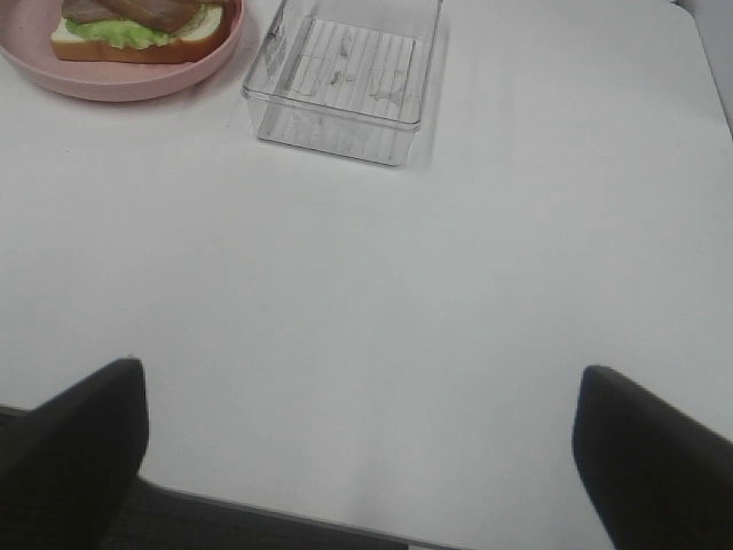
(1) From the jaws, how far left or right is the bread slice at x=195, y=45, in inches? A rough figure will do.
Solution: It's 5 inches to the left.
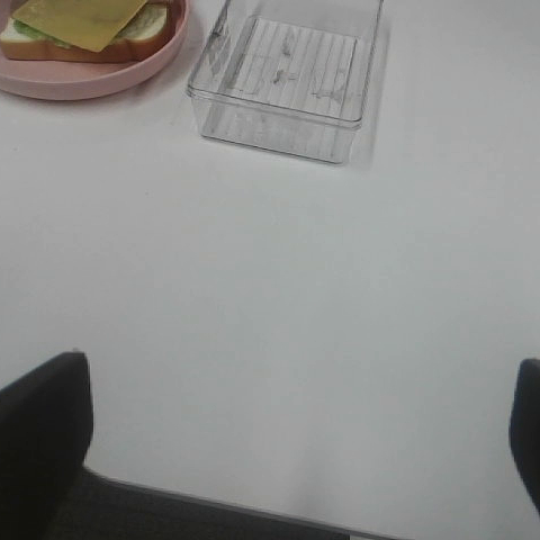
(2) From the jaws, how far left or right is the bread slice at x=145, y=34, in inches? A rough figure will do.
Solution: It's 5 inches to the left.
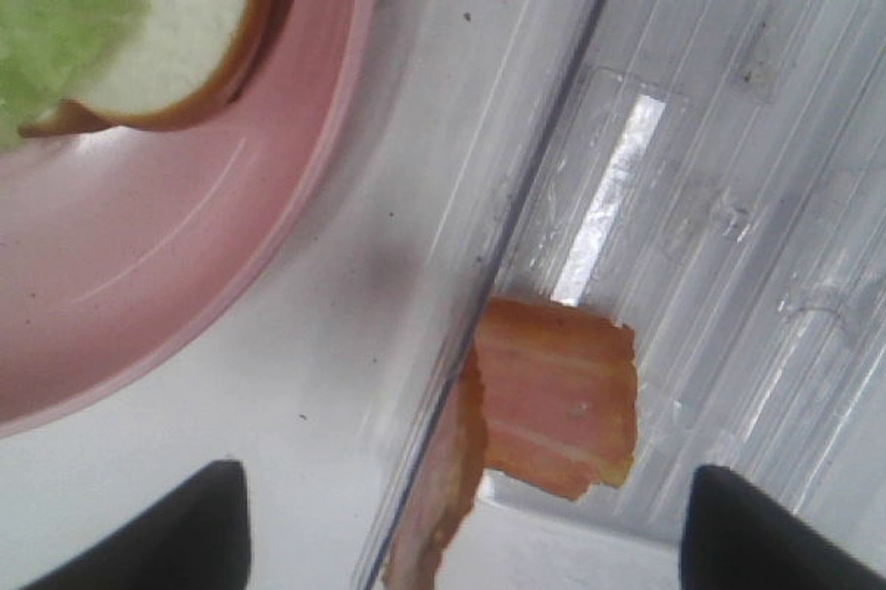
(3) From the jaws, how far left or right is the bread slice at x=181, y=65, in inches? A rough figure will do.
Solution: It's 2 inches to the left.
